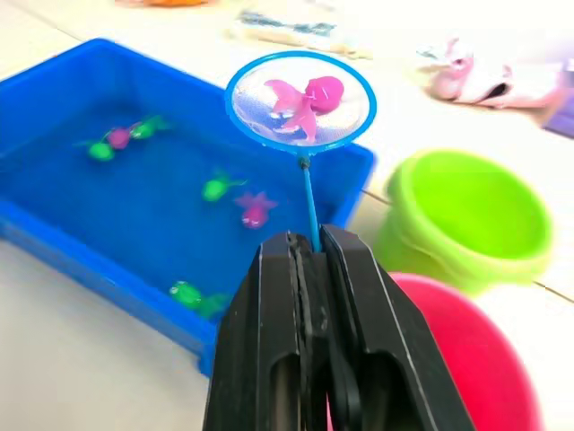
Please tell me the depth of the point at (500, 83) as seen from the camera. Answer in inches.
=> 20.7 inches
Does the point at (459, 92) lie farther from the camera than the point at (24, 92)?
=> yes
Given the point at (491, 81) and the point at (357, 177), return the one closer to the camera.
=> the point at (357, 177)
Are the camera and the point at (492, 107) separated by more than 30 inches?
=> no
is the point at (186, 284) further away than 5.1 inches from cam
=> yes
